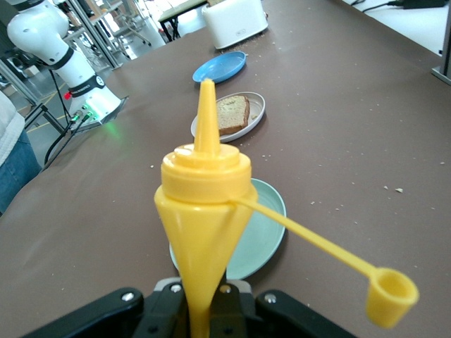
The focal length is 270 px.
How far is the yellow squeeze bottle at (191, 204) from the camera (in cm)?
11.0
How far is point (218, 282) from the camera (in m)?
0.118
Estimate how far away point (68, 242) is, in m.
0.601
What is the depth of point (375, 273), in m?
0.079
